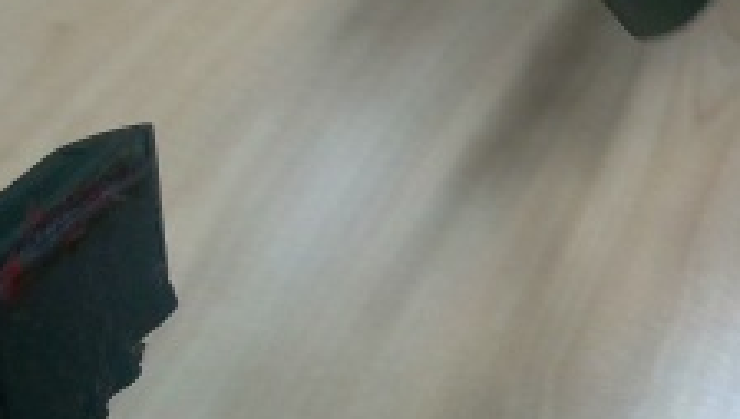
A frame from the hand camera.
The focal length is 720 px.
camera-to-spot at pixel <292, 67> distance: 26 cm
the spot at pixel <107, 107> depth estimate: 25 cm
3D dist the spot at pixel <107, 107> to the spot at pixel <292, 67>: 6 cm
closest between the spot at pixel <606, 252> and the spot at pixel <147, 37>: the spot at pixel <606, 252>
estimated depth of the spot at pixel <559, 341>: 20 cm
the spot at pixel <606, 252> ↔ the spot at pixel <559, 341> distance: 3 cm
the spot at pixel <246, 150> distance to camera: 24 cm
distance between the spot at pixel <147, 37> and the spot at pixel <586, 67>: 16 cm
